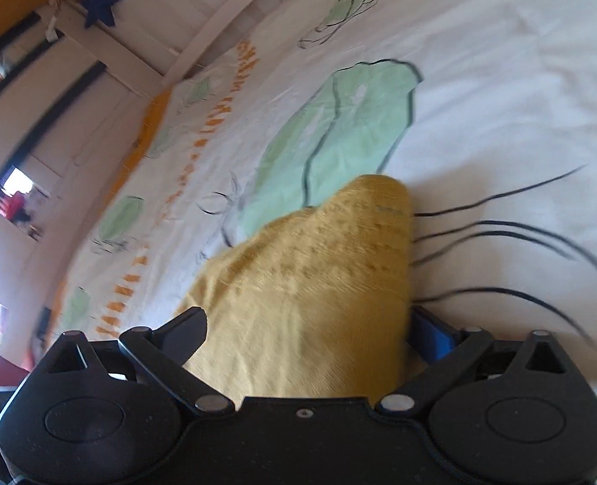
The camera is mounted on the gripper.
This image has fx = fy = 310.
Operator: What's the distance to the spot at pixel [221, 31] from the camera position? Report lengths in cm. Reply in plain English.
Robot: The spot at pixel [221, 31] appears at a camera distance of 95.4cm.
Operator: How far away from the viewer does the spot at pixel [112, 330] sit? Report lengths in cm. Reply in plain English.
Robot: The range from the camera to the spot at pixel [112, 330] is 50.6cm.
Operator: I want to know how far the spot at pixel [421, 189] is from the camera. Report lengths in cm. Reply in plain English.
Robot: From the look of it, the spot at pixel [421, 189] is 17.6cm from the camera.
